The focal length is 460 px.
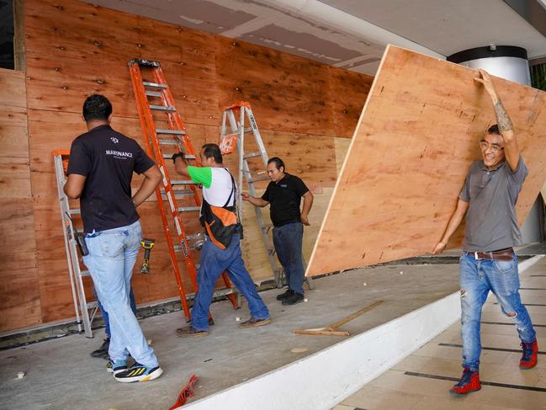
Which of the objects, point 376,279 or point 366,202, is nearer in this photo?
point 366,202

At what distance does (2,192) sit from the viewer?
11.7 feet

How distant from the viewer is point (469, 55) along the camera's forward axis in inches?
264

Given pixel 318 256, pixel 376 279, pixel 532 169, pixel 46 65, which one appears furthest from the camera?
pixel 376 279

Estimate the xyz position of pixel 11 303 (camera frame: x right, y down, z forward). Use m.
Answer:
(-2.01, 0.75, 3.54)

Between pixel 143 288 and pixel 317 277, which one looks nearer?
pixel 143 288

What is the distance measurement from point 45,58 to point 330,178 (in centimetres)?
386

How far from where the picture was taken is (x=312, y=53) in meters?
6.04

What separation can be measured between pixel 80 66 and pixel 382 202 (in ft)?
10.1

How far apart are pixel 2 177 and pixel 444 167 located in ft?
10.6

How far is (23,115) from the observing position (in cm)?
371

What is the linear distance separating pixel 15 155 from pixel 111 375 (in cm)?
203

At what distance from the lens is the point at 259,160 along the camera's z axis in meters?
5.54

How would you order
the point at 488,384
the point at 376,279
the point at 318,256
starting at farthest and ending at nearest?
the point at 376,279 > the point at 488,384 > the point at 318,256

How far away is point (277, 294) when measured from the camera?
485 cm

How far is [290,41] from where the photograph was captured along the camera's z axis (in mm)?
5543

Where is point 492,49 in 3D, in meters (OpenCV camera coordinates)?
(3.13, -2.22, 6.58)

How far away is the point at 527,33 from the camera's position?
20.3ft

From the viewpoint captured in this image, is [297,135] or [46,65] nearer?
[46,65]

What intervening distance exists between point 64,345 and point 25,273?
70 centimetres

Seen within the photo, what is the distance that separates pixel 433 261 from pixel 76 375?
5088mm

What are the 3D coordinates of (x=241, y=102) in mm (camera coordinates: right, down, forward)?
(-318, -1049, 4723)

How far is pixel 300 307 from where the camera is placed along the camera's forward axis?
4.09 meters
